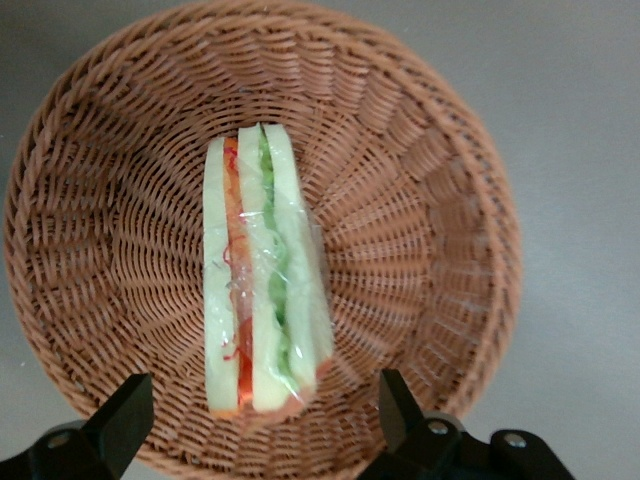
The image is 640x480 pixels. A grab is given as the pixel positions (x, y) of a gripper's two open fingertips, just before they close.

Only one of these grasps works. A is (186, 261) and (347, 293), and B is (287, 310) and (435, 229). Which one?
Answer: A

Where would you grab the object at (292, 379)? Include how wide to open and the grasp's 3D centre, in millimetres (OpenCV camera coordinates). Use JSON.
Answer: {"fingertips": [[193, 283], [338, 264]], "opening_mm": 74, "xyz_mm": [-29, 14, 191]}

